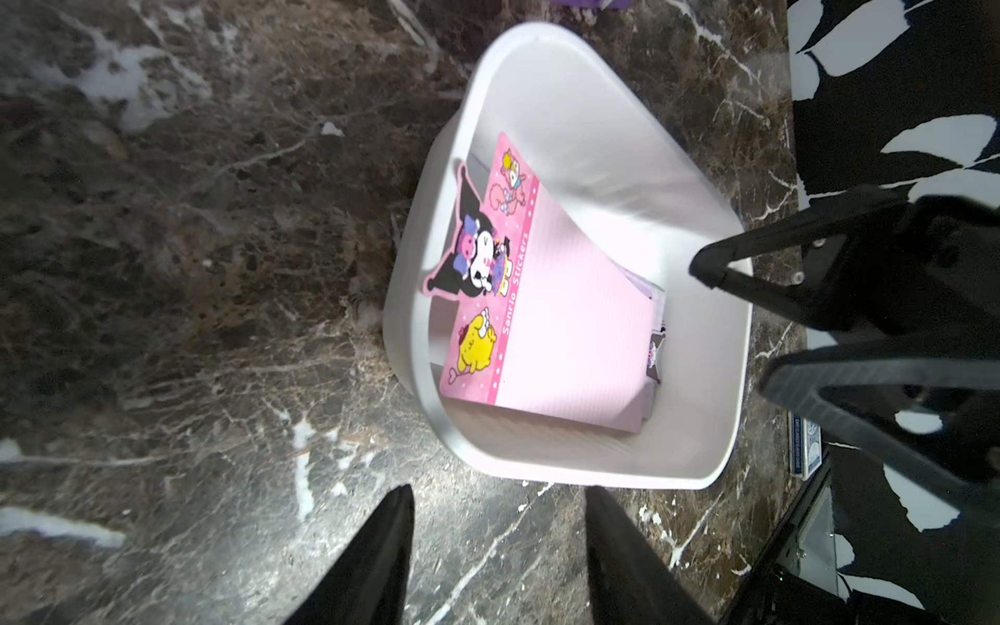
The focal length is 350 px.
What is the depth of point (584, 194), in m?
0.230
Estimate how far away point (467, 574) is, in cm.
19.1
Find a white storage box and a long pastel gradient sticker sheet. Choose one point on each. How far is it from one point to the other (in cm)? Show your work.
White storage box: at (547, 94), depth ≈ 16.3 cm
Long pastel gradient sticker sheet: at (557, 320), depth ≈ 21.4 cm
Gap in the image plane ≈ 10.1 cm
Depth gap = 21.4 − 16.3 = 5.1 cm
Distance = √(gap in the image plane² + depth gap²) = √(10.1² + 5.1²) = 11.3 cm
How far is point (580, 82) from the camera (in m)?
0.157
